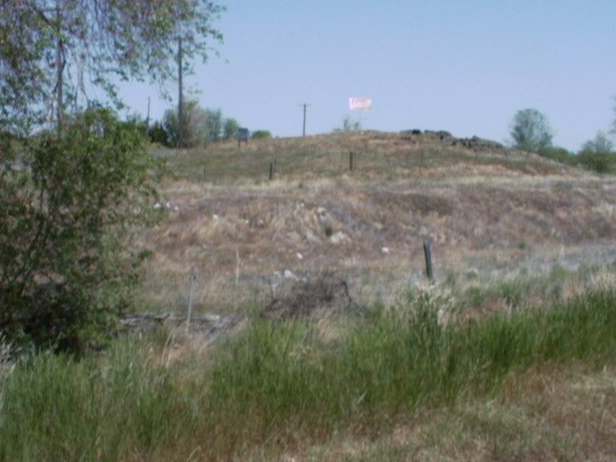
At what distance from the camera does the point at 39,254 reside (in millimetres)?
12550

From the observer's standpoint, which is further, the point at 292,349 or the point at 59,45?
the point at 59,45

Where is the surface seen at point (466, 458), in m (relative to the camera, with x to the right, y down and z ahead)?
(1.10, 1.59, 7.32)

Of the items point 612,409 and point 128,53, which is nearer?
point 612,409

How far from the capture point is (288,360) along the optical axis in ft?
29.4

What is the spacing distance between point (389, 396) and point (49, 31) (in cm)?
612

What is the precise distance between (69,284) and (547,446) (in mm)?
6759

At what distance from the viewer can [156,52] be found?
13.1 metres

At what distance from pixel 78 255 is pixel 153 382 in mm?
4726

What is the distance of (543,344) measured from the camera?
10255mm

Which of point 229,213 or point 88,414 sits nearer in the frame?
point 88,414

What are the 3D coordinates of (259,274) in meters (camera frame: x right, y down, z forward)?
(-1.11, 1.01, 24.20)

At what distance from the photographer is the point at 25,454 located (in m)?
6.67

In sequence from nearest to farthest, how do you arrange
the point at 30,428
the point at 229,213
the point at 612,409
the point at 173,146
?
the point at 30,428 → the point at 612,409 → the point at 229,213 → the point at 173,146

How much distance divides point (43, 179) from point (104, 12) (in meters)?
2.21

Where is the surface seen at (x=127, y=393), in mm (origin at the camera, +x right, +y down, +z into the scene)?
(-1337, 1208, 7786)

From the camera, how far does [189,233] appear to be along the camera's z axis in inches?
1157

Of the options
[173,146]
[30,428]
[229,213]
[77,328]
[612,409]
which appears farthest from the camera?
[173,146]

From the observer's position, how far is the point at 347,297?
1501cm

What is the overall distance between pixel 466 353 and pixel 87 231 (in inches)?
198

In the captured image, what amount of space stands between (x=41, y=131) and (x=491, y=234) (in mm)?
27938

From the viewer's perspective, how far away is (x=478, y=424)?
8139 mm

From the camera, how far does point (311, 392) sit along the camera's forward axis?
831 centimetres
